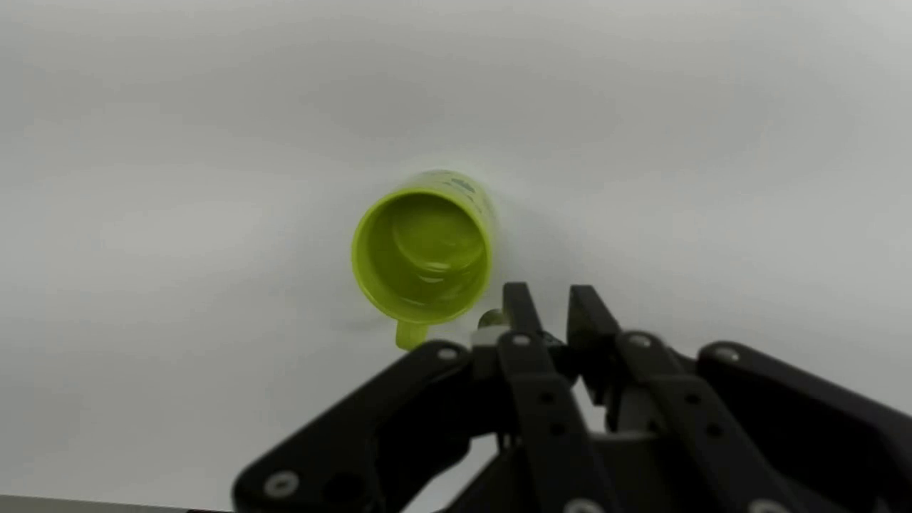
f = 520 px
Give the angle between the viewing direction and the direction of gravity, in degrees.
19°.
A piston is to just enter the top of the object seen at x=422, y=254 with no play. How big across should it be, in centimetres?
7.8 centimetres.
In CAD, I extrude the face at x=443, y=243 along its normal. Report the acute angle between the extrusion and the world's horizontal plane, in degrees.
88°.
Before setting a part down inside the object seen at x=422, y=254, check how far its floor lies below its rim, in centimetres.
9.1 centimetres.
